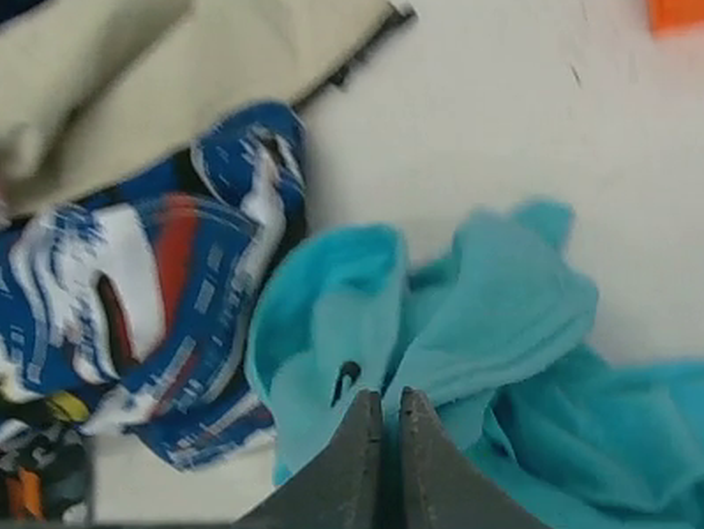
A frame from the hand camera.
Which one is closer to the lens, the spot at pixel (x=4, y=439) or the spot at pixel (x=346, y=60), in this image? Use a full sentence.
When the spot at pixel (x=4, y=439) and the spot at pixel (x=346, y=60) are compared by distance to the camera, the closer is the spot at pixel (x=4, y=439).
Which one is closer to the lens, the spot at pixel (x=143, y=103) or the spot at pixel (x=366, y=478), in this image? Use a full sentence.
When the spot at pixel (x=143, y=103) and the spot at pixel (x=366, y=478) are compared by distance to the camera, the closer is the spot at pixel (x=366, y=478).
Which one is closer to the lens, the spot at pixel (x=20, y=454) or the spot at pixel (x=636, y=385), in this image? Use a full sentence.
When the spot at pixel (x=20, y=454) and the spot at pixel (x=636, y=385) are compared by distance to the camera, the closer is the spot at pixel (x=636, y=385).
